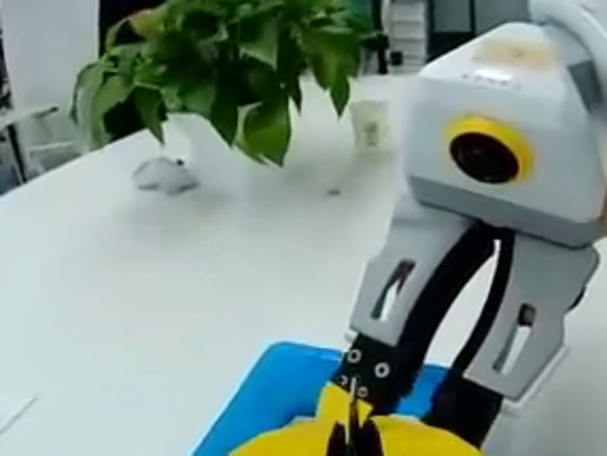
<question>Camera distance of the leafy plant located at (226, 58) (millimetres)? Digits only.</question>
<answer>471</answer>
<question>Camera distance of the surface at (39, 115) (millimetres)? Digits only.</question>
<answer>2529</answer>
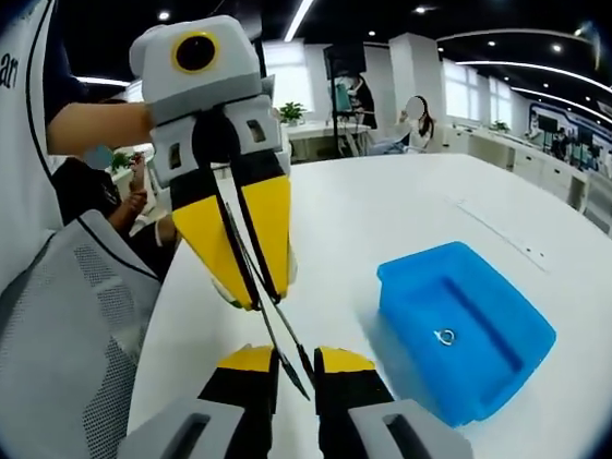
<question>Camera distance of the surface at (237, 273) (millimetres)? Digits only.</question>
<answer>76</answer>
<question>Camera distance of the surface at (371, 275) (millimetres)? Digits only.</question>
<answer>274</answer>
